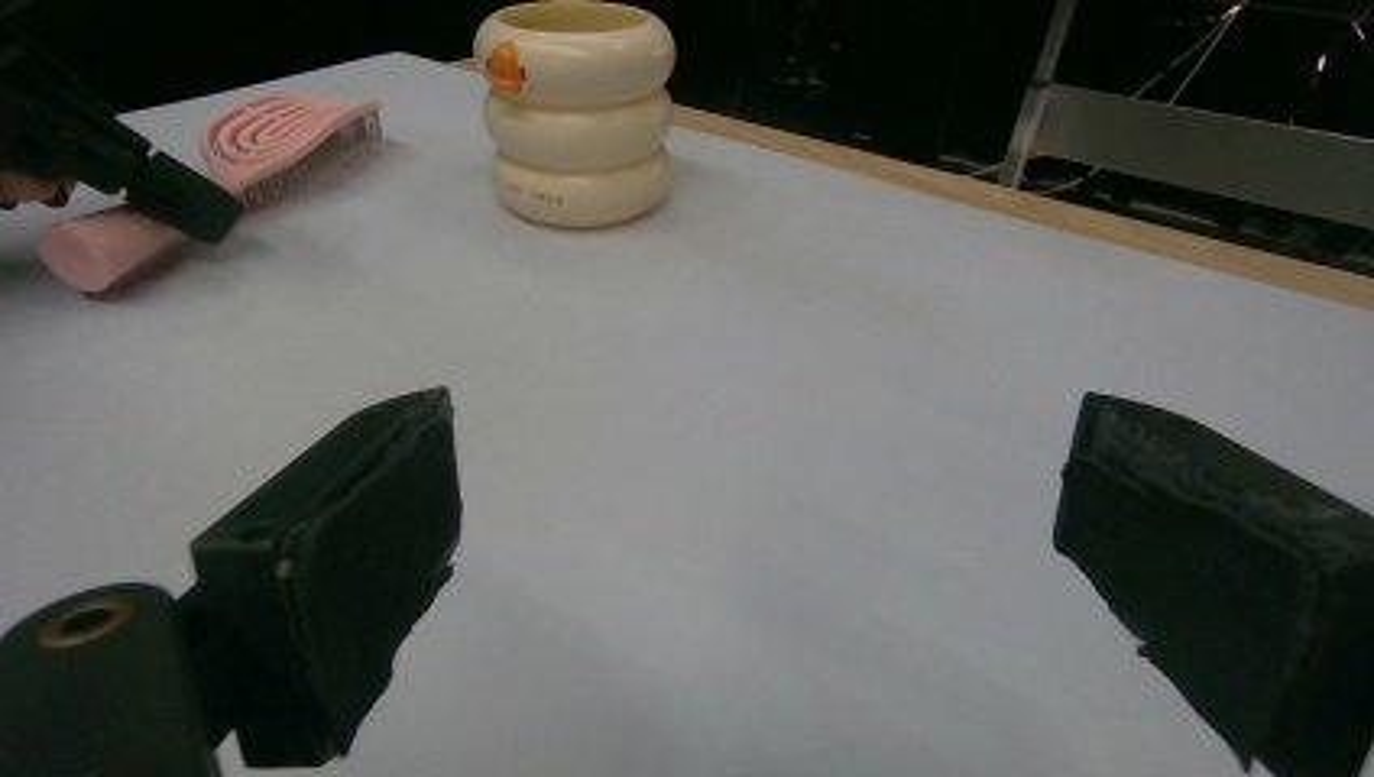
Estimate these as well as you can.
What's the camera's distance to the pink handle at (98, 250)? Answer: Around 300 mm.
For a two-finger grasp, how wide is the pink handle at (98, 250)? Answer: It's about 28 mm across.
